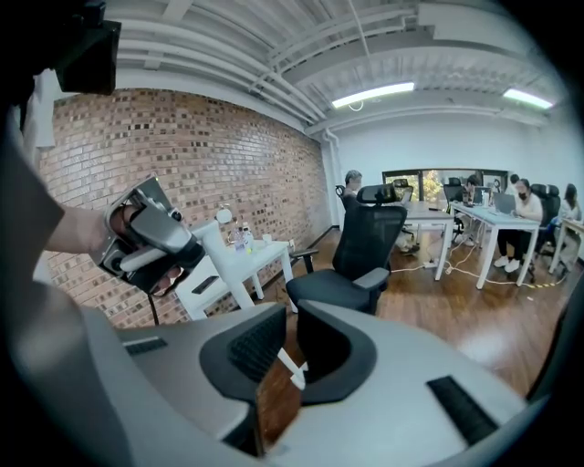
How far into the scene is the surface at (225, 171), counting from the camera, in feet? No need to be exact. Don't use digits.
Four feet.

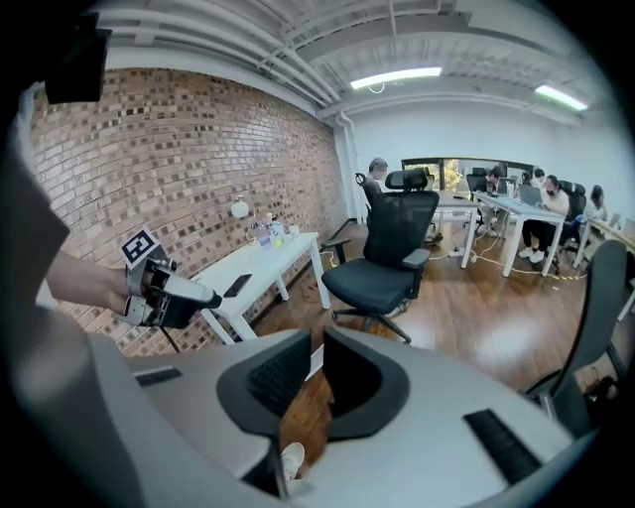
How far into the scene is the surface at (394, 155), counting from the camera, in feet? No need to be exact. Don't use digits.
Nine feet.

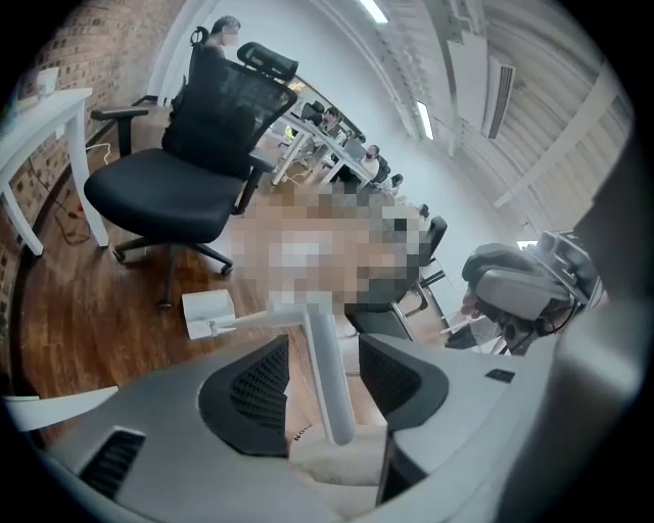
How far into the scene is the surface at (391, 158), counting from the camera, in feet? No need to be exact. Don't use digits.
Twelve feet.

